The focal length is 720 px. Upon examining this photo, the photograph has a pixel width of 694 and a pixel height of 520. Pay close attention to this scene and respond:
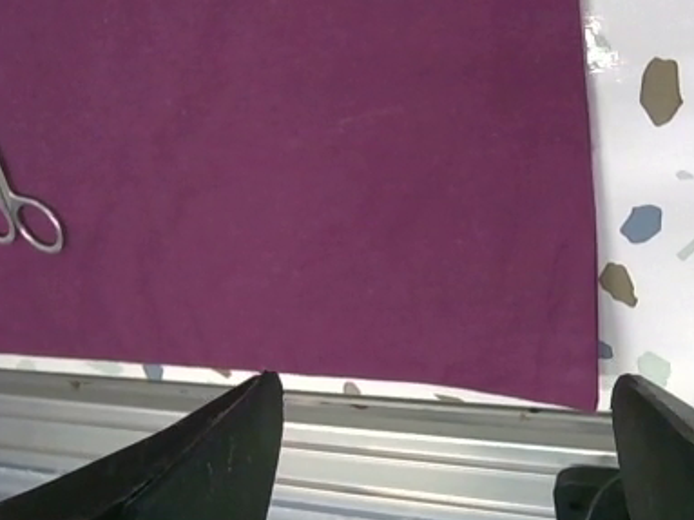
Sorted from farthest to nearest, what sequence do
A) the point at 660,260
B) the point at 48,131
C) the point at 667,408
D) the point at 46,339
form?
the point at 46,339 → the point at 48,131 → the point at 660,260 → the point at 667,408

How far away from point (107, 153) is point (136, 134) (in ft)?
0.06

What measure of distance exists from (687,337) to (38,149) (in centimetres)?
27.1

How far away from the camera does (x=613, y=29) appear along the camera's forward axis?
0.660ft

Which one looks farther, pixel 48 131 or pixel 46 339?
pixel 46 339

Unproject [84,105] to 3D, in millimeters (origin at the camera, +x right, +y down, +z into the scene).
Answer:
(-101, -59, 297)

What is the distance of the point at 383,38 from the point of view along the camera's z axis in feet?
0.76

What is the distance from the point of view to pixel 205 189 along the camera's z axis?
0.29m

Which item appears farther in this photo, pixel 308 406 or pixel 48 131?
pixel 308 406

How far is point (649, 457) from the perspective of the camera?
0.367ft

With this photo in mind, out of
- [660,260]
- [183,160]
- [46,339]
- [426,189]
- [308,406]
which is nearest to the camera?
[660,260]

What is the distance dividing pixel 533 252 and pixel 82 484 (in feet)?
0.61

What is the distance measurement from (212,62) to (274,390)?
15.6 centimetres

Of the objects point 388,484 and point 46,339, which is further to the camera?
point 46,339

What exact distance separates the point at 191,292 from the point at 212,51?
0.374ft

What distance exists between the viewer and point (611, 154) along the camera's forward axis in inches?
8.67

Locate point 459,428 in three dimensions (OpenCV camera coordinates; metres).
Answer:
(0.050, 0.076, 0.314)

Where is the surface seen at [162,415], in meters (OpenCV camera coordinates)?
(-0.097, 0.083, 0.393)

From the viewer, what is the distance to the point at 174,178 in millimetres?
298

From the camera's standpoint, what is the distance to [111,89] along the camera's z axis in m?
0.29

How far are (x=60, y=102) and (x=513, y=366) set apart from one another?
0.675ft

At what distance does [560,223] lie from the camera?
0.778 feet

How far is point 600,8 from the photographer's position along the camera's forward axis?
20.0 cm
